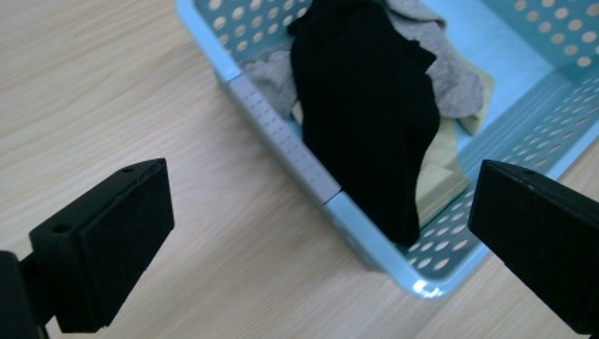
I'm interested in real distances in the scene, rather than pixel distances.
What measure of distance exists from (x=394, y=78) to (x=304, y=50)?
0.065 meters

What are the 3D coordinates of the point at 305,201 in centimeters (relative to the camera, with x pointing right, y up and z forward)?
(0.5, -2.3, 22.9)

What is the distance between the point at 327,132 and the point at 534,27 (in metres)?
0.239

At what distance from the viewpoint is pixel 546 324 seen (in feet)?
0.725

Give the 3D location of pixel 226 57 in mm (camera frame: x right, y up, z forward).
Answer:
(-39, 60, 163)

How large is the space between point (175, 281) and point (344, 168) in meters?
0.135

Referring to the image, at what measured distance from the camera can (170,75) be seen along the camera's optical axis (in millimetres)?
249

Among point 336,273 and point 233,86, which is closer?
point 233,86

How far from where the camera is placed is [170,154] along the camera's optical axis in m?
0.229

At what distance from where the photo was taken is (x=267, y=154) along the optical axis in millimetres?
237

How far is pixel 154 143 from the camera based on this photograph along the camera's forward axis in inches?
9.06

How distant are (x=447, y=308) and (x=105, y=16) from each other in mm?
359

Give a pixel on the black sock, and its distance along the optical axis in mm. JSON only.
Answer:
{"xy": [368, 115], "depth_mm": 190}

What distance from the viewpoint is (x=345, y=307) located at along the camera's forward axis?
0.689ft

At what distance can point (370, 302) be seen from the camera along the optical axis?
0.698 ft

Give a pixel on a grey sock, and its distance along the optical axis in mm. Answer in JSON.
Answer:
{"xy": [454, 78], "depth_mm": 241}

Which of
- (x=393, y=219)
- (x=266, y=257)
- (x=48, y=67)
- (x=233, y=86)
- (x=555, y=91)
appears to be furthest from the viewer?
(x=555, y=91)

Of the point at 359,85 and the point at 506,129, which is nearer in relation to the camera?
the point at 359,85

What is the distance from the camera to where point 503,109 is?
0.885ft
